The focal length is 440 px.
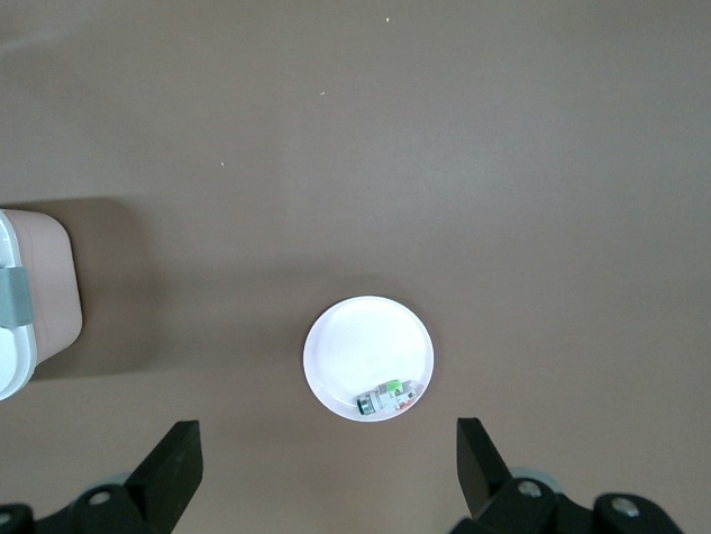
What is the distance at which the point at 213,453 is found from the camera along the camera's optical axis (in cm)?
65.3

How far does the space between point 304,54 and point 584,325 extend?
21.39 inches

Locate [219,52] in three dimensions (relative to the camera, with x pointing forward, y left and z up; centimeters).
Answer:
(58.1, 18.3, 28.8)

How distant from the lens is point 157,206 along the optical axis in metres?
0.608

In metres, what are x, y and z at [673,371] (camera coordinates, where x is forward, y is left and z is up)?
(0.627, -0.465, -0.153)

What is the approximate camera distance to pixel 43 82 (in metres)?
0.589

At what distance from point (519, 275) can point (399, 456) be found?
32.1 cm

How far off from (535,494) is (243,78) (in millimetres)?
606

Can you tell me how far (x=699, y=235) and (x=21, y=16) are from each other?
0.970 meters

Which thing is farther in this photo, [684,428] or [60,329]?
[684,428]

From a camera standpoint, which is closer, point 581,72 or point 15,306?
point 15,306

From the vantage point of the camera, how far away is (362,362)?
62.6cm

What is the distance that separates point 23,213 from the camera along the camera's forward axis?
0.546 metres

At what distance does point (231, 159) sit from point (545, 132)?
43.0 cm

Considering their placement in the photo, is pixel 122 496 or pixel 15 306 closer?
pixel 122 496

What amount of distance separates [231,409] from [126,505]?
0.579m

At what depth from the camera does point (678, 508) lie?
653 millimetres

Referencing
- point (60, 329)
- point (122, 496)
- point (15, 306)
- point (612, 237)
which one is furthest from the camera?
point (612, 237)

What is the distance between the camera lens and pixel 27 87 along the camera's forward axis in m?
0.590

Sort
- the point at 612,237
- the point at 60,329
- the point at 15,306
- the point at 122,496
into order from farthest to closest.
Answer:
the point at 612,237
the point at 60,329
the point at 15,306
the point at 122,496

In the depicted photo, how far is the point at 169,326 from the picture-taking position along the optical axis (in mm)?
630

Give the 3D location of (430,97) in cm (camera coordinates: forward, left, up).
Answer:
(58.5, -10.1, 22.9)

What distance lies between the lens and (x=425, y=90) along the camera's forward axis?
58.4 centimetres
